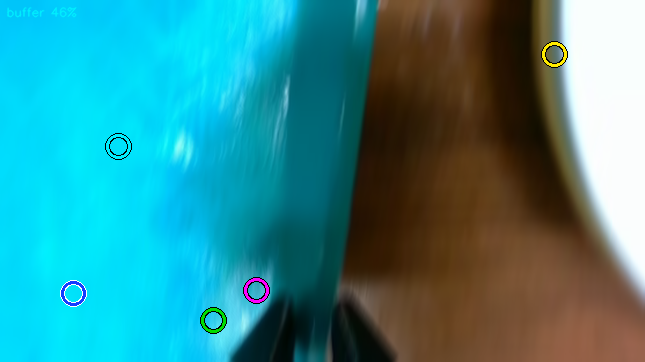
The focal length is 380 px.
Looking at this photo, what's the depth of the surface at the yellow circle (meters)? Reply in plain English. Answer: Maybe 0.077 meters.
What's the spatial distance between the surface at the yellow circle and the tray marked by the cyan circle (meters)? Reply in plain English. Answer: Somewhere around 0.105 meters.
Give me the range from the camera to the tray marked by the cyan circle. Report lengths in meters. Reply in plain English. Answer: Estimated at 0.098 meters.
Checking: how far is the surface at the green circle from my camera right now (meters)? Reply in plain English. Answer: Roughly 0.108 meters.
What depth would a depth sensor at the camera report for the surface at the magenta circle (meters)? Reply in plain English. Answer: About 0.106 meters.
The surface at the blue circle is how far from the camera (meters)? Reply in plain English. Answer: Close to 0.108 meters.
